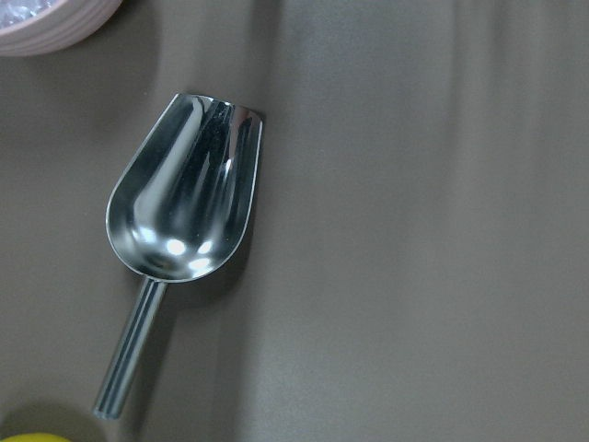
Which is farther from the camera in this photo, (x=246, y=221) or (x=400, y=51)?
(x=400, y=51)

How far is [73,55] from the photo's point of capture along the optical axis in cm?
33.8

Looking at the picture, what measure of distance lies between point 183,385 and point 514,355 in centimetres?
25.5

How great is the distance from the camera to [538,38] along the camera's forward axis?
0.33 meters

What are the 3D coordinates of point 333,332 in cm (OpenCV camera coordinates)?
(2.9, 8.7, 32.8)

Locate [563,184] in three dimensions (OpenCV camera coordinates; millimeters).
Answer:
(207, -27, 329)

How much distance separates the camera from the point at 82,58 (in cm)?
33.7

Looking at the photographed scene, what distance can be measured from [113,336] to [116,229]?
0.10m

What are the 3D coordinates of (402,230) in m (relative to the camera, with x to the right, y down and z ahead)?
(0.083, 0.009, 0.329)

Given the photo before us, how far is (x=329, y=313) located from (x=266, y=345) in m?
0.06

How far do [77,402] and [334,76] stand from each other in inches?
12.70

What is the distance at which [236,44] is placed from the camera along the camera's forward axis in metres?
0.34

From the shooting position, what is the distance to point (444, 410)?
1.066ft

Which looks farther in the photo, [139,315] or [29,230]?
[29,230]

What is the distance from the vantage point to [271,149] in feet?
1.09

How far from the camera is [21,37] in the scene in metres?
0.26

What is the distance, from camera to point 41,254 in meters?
0.33

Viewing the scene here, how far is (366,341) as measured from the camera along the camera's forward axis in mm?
327

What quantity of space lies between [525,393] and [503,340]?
4.4 cm

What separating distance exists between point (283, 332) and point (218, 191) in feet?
0.39

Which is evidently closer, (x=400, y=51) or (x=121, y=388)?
(x=121, y=388)
